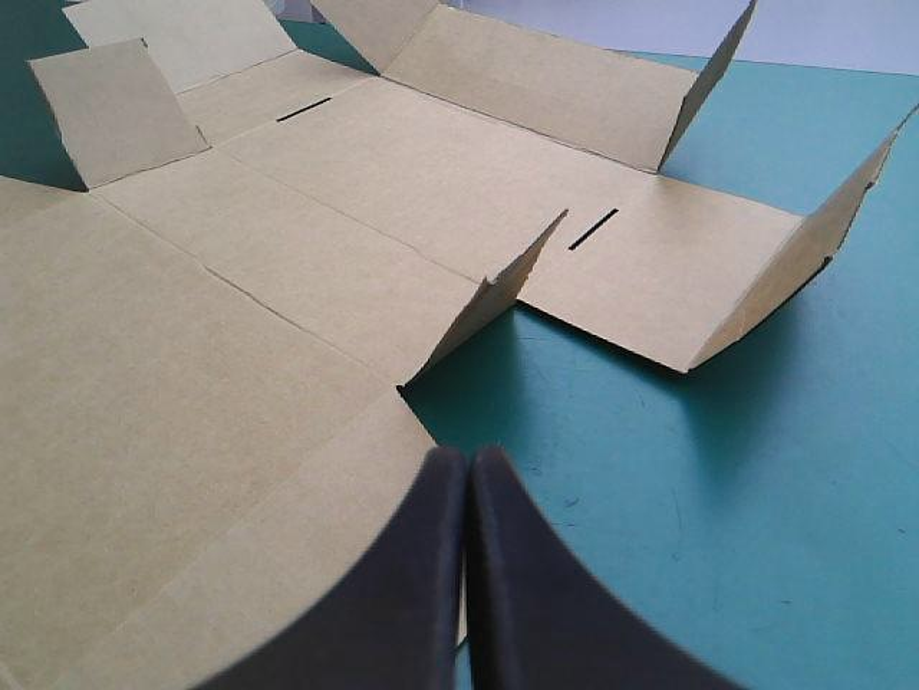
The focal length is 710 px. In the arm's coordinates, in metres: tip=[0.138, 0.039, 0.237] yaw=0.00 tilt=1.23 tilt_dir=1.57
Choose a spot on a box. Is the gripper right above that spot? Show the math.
Box: pixel (361, 189)
Where the gripper would land: below the picture
Offset right in the picture ≈ -0.069 m
Offset up in the picture ≈ 0.363 m
Picture right, in the arm's axes = (cos(yaw), sin(yaw)) = (cos(0.00), sin(0.00)) = (1.000, 0.000)
Picture up, in the arm's axes = (-sin(yaw), cos(yaw)) = (0.000, 1.000)
Move = offset right × picture right + offset up × picture up = -0.069 × (1.000, 0.000) + 0.363 × (0.000, 1.000) = (-0.069, 0.363) m
New position = tip + move = (0.138, 0.039) + (-0.069, 0.363) = (0.069, 0.402) m
Length of the move = √((-0.069)² + 0.363²) = 0.369 m
Lined up (within 0.02 m)? 0.369 ≥ 0.02, so no
